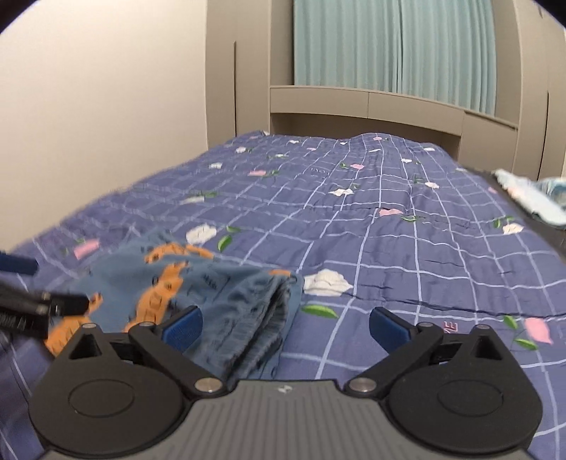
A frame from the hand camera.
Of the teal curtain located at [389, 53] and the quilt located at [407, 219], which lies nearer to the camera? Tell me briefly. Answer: That's the quilt.
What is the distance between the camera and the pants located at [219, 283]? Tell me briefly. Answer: I'd say 212 millimeters.
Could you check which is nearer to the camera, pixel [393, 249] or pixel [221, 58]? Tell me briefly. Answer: That's pixel [393, 249].
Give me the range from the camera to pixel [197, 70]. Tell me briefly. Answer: Pixel [197, 70] sits about 1688 millimeters away.
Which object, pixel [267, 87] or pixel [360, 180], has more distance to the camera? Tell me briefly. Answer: Pixel [267, 87], I'd say.
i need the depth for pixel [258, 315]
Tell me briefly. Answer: Depth: 180 millimeters.
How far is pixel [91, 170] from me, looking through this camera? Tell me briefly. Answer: Roughly 1127 millimeters.
